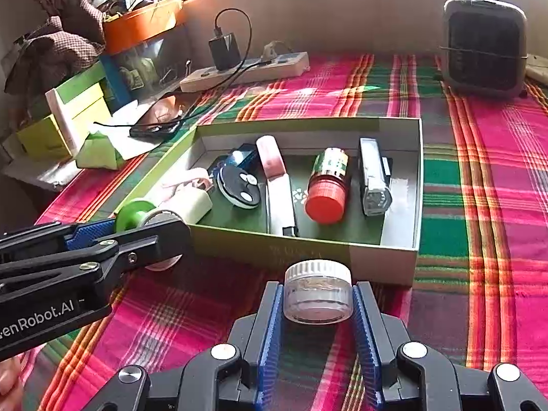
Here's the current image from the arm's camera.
Q: Determine whether the red-capped jar at (329,183) or the little jar at (317,295) is closer to the camera.
a. the little jar b. the red-capped jar
A: a
Q: Judging by the image, how wide do you think the red-capped jar at (329,183) is?
A: 3 centimeters
Q: What is the depth value of the shallow green box at (379,247)?
a. 44 centimeters b. 32 centimeters c. 23 centimeters d. 16 centimeters
A: d
